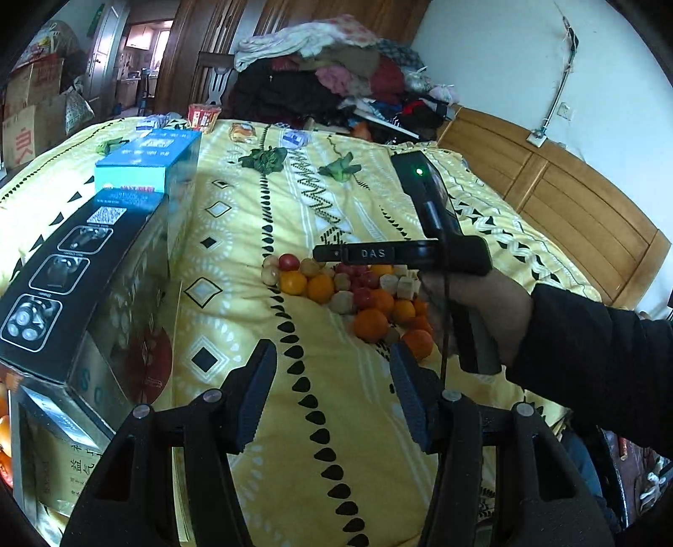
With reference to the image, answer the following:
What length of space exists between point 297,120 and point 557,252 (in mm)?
1446

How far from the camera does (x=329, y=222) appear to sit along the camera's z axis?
0.460 m

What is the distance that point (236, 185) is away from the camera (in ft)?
1.613

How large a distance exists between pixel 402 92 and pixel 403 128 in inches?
10.92

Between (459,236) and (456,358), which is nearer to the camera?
(459,236)

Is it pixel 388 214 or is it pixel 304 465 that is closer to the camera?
pixel 304 465

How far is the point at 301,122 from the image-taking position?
1335mm

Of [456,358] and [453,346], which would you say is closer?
[453,346]

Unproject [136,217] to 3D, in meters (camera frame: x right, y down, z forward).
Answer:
(-0.141, -0.041, 0.140)

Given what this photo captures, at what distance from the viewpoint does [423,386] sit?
0.263ft

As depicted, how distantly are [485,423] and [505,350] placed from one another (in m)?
0.150

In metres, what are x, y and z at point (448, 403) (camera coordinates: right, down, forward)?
(0.036, 0.041, 0.070)

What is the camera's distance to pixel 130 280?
12.0cm

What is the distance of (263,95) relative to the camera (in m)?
1.188

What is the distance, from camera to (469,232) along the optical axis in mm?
675

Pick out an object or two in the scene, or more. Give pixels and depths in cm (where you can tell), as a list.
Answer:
- wooden headboard (568,202)
- black box (76,269)
- blue box (147,164): 16.7 cm
- yellow patterned bedspread (337,421): 20.5 cm

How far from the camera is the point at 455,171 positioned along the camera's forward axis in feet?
3.285

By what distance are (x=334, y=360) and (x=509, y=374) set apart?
17.3cm
